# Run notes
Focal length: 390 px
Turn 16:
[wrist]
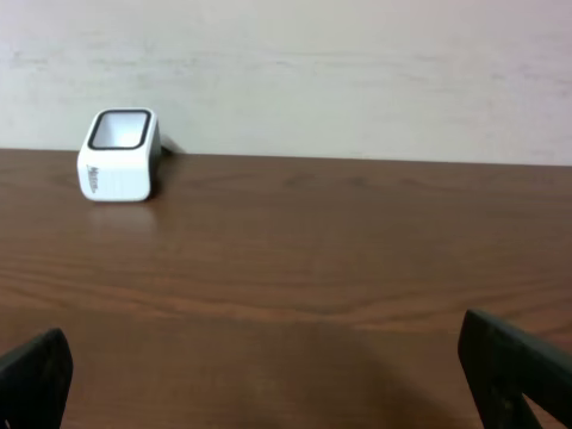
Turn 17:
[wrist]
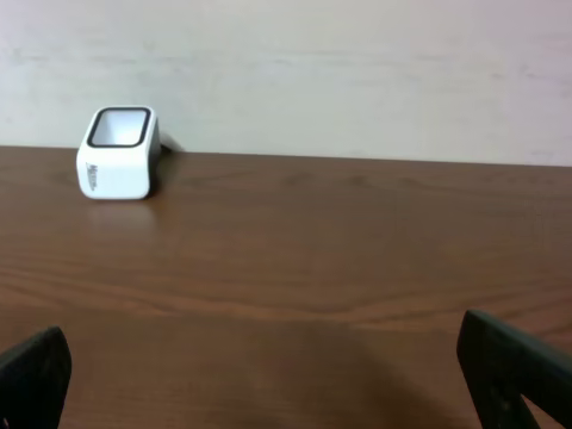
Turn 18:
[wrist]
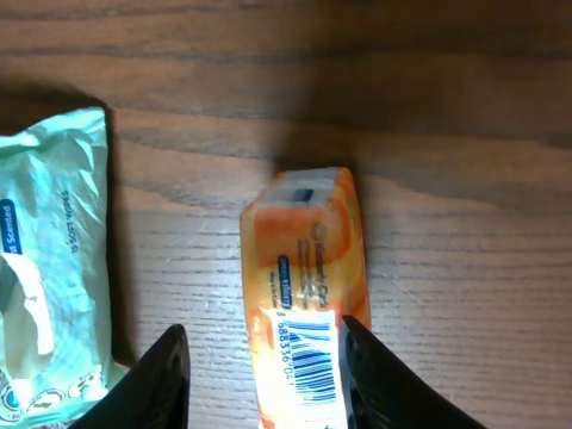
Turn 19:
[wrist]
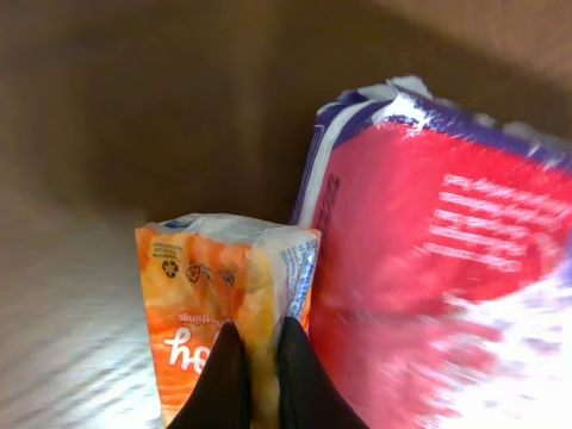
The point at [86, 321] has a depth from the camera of 12.7 cm.
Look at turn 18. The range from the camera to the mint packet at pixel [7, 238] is 11.5 cm.
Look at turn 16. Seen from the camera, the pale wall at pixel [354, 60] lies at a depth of 53.2 cm.
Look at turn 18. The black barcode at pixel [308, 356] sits 10.0 cm from the camera.
